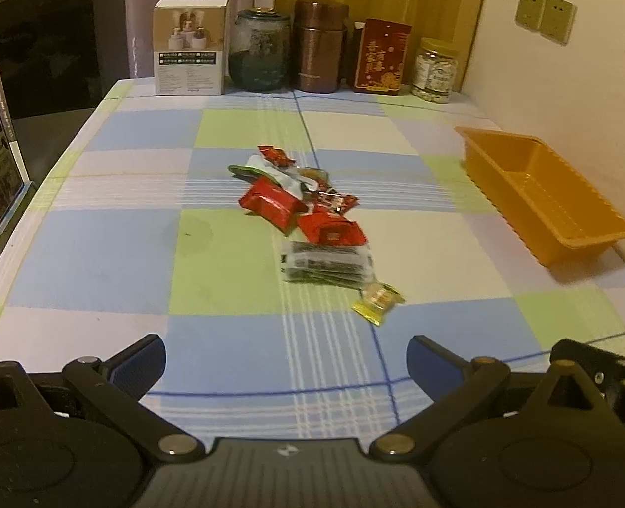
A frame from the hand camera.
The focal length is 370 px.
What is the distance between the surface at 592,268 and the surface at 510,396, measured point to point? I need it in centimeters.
49.0 centimeters
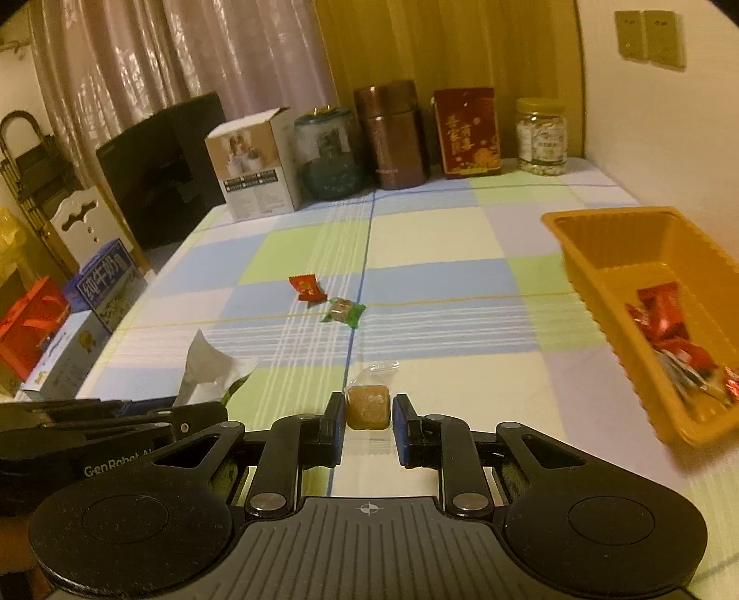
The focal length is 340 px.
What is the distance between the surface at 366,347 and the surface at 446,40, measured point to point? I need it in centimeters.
57.8 centimeters
